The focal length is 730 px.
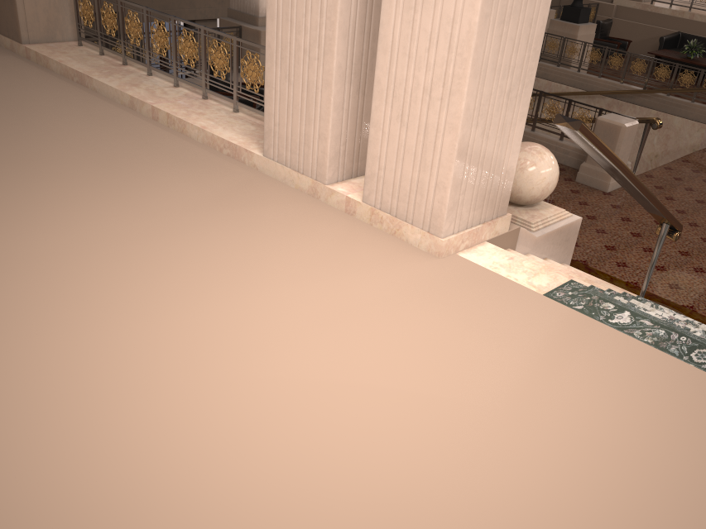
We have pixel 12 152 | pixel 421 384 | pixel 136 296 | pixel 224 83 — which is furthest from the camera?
pixel 224 83

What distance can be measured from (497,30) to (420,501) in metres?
2.66

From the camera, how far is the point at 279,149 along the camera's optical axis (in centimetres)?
543

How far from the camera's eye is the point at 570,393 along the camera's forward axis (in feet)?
11.1

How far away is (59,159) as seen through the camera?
18.0ft

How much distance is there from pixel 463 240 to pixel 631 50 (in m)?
14.9

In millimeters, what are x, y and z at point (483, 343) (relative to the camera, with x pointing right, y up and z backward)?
(672, -406, -3711)

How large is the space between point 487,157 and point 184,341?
219 centimetres

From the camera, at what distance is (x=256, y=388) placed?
10.5 ft

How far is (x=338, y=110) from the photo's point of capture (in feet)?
16.3

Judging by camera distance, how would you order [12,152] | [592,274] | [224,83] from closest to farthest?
[12,152]
[592,274]
[224,83]

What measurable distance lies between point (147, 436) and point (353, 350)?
110cm

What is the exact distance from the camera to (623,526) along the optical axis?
2634mm

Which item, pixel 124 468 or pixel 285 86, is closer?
pixel 124 468

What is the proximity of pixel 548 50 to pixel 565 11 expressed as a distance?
0.76 m

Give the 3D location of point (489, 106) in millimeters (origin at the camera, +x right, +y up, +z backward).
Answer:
(798, 918, -4345)

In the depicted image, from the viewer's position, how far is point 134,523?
246cm

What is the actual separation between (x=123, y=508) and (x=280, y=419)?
749 mm

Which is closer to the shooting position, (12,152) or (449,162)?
(449,162)

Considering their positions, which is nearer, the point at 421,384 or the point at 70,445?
the point at 70,445

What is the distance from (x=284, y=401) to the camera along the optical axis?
314 centimetres

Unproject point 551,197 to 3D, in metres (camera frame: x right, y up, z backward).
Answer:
(2.31, 0.78, -8.54)

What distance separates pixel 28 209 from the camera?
4671 millimetres
